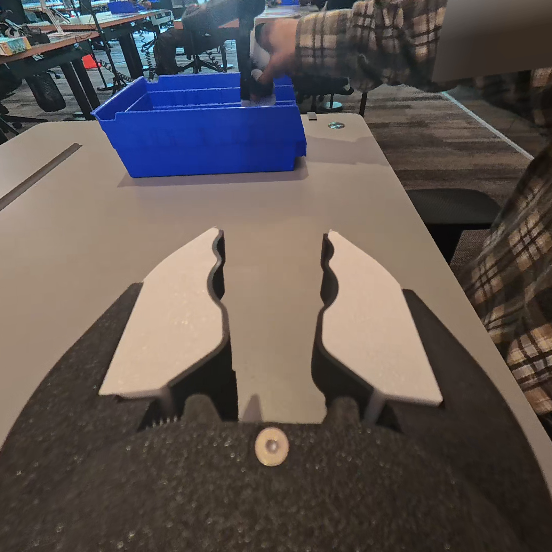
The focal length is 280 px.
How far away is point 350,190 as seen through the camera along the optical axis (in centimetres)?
39.7

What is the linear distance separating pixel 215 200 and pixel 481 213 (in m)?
0.403

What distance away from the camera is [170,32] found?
3.300m

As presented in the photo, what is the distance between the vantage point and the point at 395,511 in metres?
0.046

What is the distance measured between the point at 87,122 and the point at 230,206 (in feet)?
1.735

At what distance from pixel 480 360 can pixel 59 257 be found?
0.429 meters

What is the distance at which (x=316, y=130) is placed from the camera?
1.805 ft

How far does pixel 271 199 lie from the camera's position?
387mm

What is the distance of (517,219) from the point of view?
0.289 m

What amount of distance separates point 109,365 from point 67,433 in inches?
0.58

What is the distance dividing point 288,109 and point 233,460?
40.0cm

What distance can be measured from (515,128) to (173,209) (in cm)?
309.3

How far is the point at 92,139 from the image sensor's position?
558 millimetres

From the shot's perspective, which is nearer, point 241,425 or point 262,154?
point 241,425

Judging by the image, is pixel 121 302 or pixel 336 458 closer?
pixel 336 458

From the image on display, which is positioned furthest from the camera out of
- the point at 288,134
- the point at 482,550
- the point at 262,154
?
the point at 262,154

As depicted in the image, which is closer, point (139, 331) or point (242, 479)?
point (242, 479)

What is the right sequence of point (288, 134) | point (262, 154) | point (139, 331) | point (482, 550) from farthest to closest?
point (262, 154) > point (288, 134) > point (139, 331) > point (482, 550)

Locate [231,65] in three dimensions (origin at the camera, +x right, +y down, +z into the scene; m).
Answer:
(-0.736, -3.396, 4.208)

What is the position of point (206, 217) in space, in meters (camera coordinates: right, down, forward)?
(-0.094, -0.079, 0.364)

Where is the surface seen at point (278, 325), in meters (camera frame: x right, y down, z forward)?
(0.001, 0.042, 0.253)

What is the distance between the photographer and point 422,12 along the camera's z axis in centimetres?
31.7

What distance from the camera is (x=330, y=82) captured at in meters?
1.783
